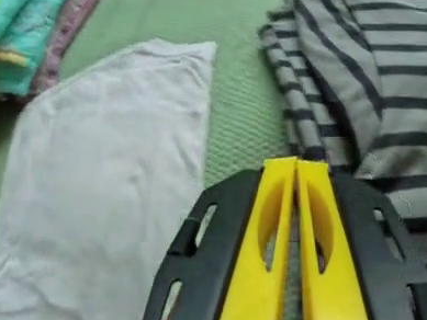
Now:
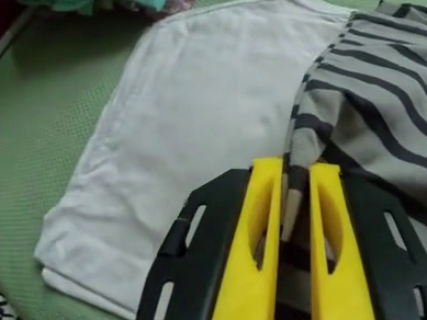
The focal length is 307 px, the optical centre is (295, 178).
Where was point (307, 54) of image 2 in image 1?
[163, 101]
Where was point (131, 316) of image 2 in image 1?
out of view
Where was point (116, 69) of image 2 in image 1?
[2, 162]
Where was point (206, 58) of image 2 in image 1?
[73, 132]
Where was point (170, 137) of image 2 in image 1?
[57, 218]
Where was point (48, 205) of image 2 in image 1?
out of view
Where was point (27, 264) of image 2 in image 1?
out of view
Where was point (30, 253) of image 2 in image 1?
out of view
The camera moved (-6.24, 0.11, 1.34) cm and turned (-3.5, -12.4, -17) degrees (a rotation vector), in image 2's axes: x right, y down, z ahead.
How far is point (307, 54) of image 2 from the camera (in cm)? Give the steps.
Same point in image 1: (163, 101)
Lens distortion: too large to triangulate
Depth ≈ 33.4 cm
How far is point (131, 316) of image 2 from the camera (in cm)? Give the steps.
Same point in image 1: out of view, so can't triangulate
Depth ≈ 26.0 cm
